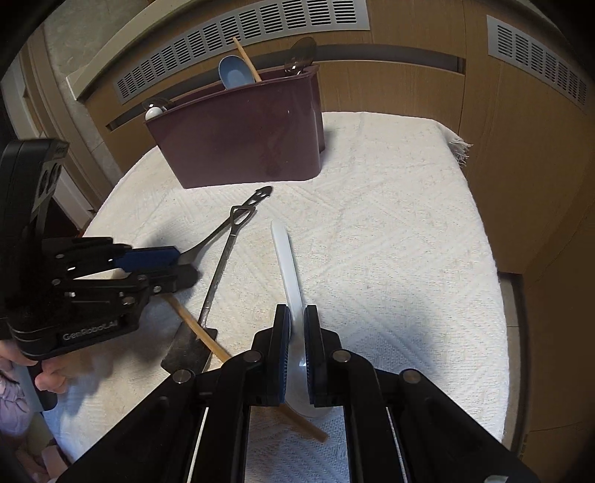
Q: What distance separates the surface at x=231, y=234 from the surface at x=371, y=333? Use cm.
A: Around 13.6 centimetres, point to point.
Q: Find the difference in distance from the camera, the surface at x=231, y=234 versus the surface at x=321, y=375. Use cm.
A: The surface at x=231, y=234 is farther by 11.8 centimetres.
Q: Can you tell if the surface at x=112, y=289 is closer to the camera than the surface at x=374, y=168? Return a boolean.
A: true
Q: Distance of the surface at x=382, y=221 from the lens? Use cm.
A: Roughly 17.0 centimetres from the viewpoint.
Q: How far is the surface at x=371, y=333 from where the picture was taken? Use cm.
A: It's 12.2 centimetres away.
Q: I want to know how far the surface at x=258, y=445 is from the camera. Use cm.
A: Close to 9.2 centimetres.
